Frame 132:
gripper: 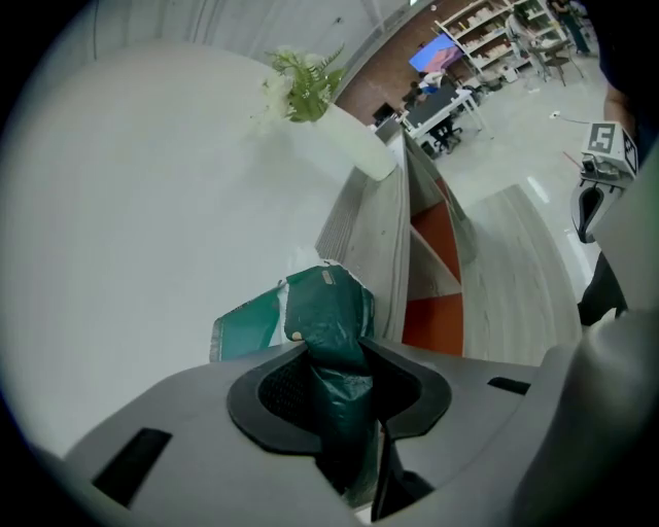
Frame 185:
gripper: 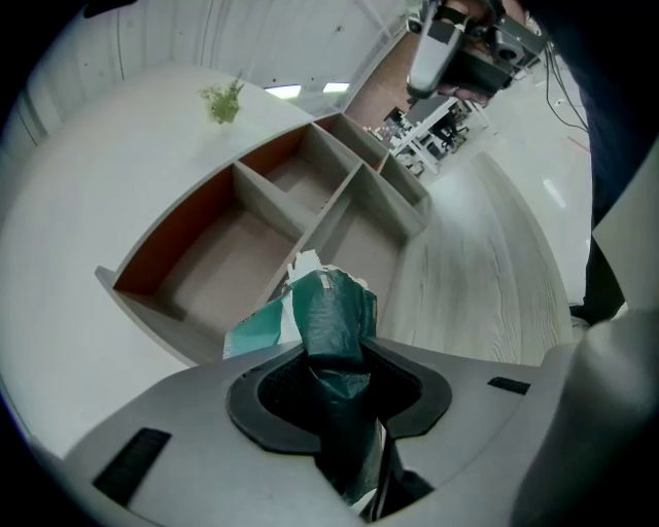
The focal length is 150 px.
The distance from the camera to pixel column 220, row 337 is 26.3 cm.
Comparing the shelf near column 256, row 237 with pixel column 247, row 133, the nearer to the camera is the shelf near column 256, row 237.
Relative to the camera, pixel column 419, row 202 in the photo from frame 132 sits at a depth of 44.3 cm.
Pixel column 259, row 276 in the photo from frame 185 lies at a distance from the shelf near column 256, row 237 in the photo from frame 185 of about 9.9 cm.
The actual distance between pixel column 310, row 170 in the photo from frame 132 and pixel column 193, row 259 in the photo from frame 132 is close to 27.2 cm.
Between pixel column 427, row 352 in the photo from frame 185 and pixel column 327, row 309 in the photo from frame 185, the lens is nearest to pixel column 427, row 352 in the photo from frame 185.
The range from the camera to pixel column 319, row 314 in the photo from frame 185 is 10.1 cm.
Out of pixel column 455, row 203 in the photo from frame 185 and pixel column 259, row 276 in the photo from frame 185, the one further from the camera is pixel column 455, row 203 in the photo from frame 185.
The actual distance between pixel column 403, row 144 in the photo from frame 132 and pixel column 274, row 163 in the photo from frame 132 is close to 31.6 cm.
